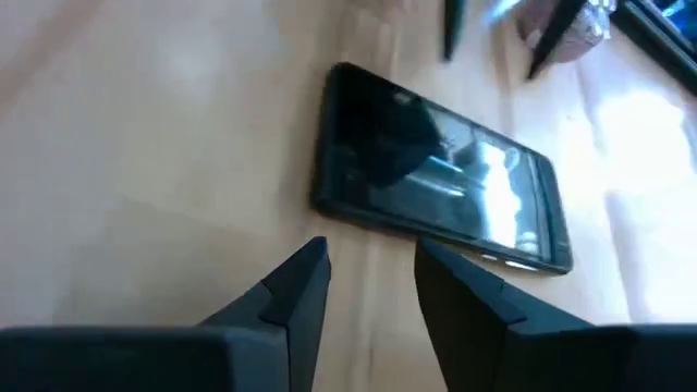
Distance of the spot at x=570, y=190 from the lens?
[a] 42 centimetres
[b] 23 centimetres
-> [b]
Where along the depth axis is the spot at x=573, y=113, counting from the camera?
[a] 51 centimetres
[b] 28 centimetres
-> [b]
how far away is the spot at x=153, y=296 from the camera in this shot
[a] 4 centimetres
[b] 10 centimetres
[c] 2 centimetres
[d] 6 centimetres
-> [b]
